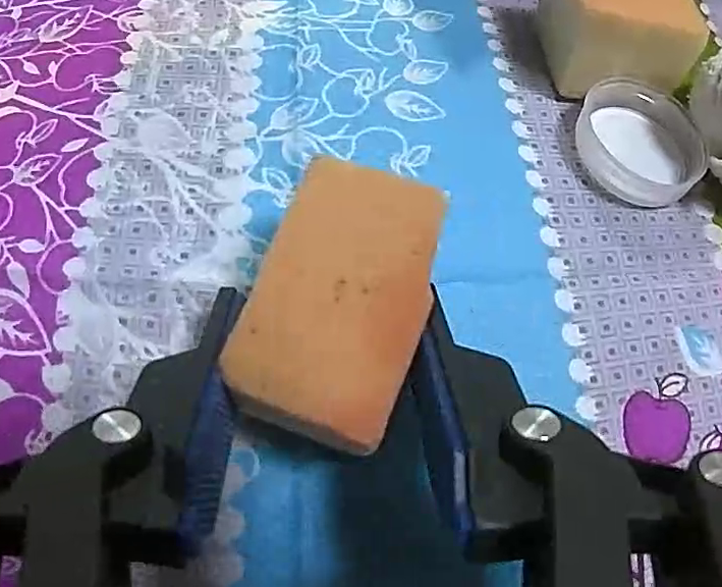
measured distance the spot at pixel (475,56) to the orange rectangular sponge at (336,313) = 116 millimeters
the orange rectangular sponge at (336,313) depth value = 102 millimeters
camera range to the spot at pixel (251,529) = 114 millimeters
distance from camera to the spot at pixel (475,56) = 181 millimeters
farther-by the spot at pixel (681,214) vs the spot at pixel (72,396) = 41 millimeters
